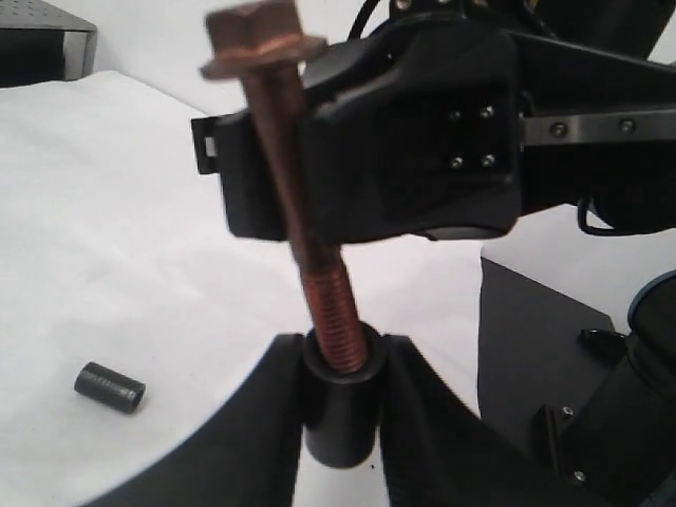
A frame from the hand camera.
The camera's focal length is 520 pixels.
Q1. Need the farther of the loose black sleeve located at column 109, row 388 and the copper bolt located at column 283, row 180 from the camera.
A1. the loose black sleeve

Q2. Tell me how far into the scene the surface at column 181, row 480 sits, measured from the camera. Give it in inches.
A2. 2.5 in

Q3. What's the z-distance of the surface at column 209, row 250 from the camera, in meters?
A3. 0.460 m

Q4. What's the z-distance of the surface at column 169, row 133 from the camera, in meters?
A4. 0.651 m

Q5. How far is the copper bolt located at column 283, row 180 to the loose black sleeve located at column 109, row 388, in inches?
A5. 9.7 in

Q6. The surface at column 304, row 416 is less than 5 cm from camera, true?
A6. no

